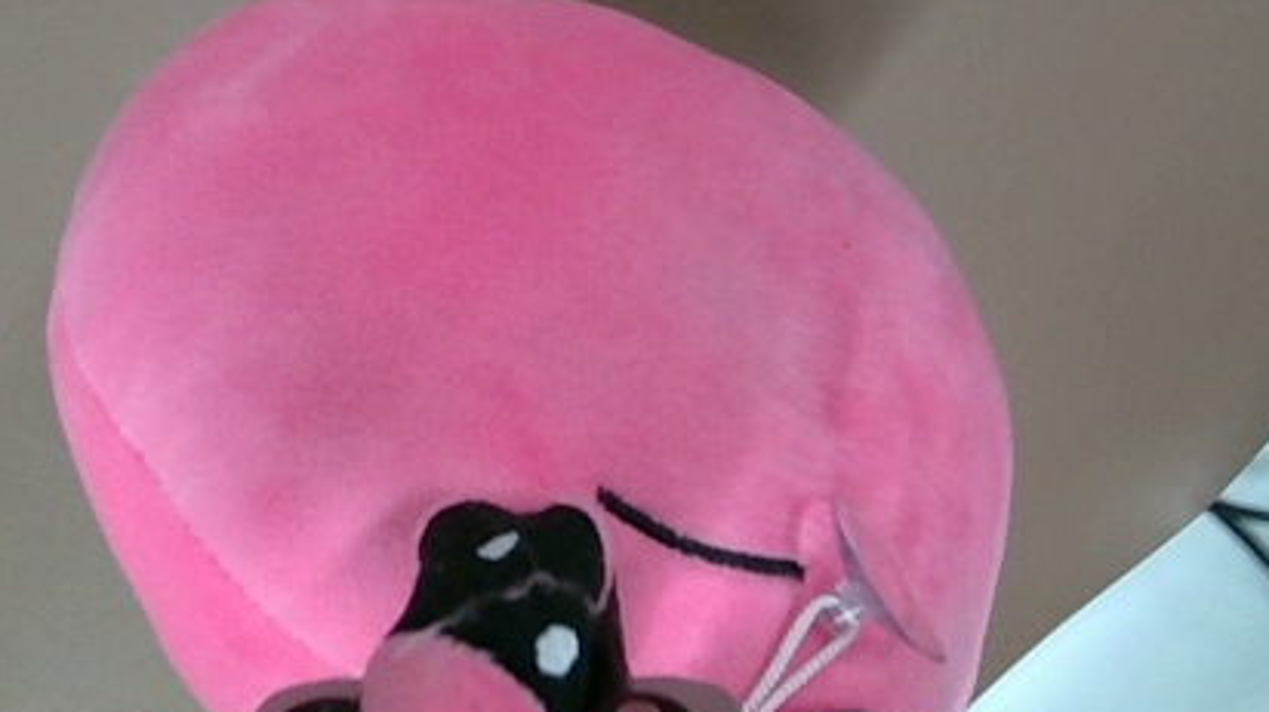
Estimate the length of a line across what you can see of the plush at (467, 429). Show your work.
True span ≈ 15.6 cm
Opposite edges: (134, 585), (924, 217)
Span in the image = √((924 − 134)² + (585 − 217)²) = 872 px
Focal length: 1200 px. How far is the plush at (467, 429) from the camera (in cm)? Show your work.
Distance from the camera = focal length × true span / span in the image = 1200 × 15.6 / 872 = 21.5 cm
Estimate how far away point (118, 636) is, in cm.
53.8
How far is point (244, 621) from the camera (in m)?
0.17
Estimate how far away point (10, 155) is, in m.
0.46
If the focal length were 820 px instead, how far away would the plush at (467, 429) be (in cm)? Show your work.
Distance from the camera = focal length × true span / span in the image = 820 × 15.6 / 872 = 14.7 cm
